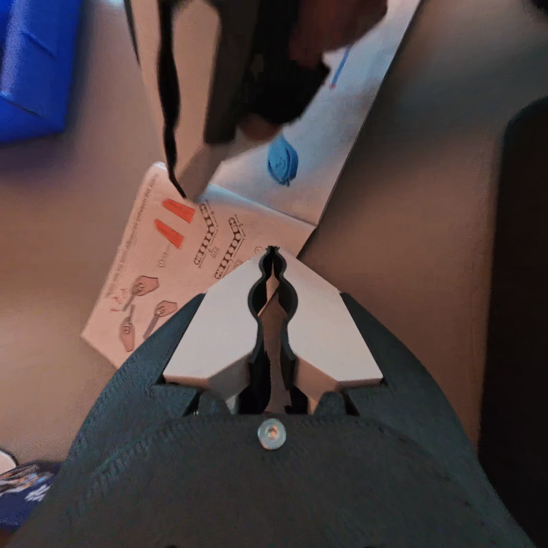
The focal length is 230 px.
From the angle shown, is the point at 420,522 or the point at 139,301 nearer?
the point at 420,522

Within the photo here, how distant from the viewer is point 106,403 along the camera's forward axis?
0.191ft

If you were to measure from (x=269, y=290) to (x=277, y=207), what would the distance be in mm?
59

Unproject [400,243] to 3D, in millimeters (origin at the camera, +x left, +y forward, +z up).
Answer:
(-76, 139, 18)

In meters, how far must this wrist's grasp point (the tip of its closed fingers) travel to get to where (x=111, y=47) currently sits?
0.28

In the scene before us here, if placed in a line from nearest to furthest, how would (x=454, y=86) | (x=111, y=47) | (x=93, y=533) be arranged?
(x=93, y=533) → (x=454, y=86) → (x=111, y=47)

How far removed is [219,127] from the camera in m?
0.09

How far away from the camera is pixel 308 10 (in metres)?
0.07

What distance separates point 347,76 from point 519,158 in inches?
4.44

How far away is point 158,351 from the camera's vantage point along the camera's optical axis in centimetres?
7.1

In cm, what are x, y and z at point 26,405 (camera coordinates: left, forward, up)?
(24.9, 23.1, -13.2)

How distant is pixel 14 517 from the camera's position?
145 mm

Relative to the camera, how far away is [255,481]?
43mm

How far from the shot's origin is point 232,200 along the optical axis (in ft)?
0.57

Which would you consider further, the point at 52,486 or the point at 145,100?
the point at 145,100

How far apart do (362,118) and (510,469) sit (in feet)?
0.66

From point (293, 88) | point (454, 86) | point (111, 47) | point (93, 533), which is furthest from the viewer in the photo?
point (111, 47)

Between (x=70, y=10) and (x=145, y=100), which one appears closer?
(x=145, y=100)

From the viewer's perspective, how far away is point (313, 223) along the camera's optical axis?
0.15 m

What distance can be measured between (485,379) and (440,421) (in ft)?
0.32

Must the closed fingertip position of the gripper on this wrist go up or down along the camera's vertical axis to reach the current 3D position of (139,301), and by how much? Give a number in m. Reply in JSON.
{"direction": "down", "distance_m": 0.039}

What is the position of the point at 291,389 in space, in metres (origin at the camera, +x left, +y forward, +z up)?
(-0.011, 0.151, -0.075)

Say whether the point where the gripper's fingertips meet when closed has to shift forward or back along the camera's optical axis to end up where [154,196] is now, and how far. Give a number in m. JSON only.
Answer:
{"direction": "forward", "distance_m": 0.044}

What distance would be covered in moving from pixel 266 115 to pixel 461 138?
11.9cm

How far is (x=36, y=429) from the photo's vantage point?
0.22 m

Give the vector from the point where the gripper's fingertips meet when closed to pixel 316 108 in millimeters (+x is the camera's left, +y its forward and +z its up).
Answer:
(-29, 8, 99)
